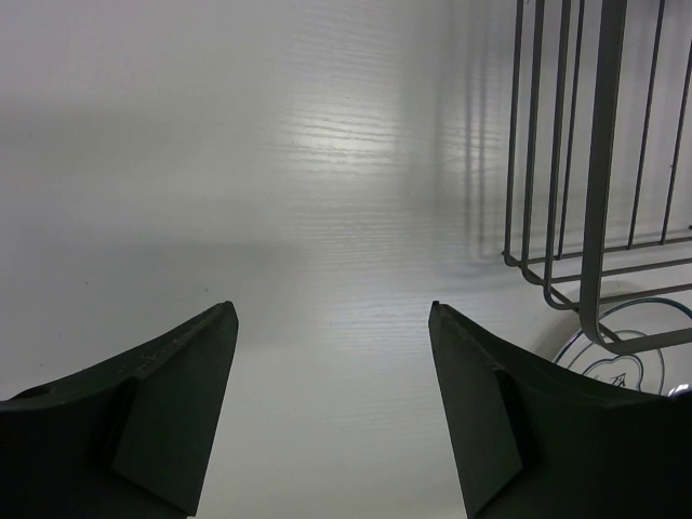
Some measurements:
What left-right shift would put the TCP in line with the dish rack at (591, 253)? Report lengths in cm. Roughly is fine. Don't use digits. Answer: Right by eleven centimetres.
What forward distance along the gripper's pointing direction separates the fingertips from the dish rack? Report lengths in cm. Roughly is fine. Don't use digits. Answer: Three centimetres.
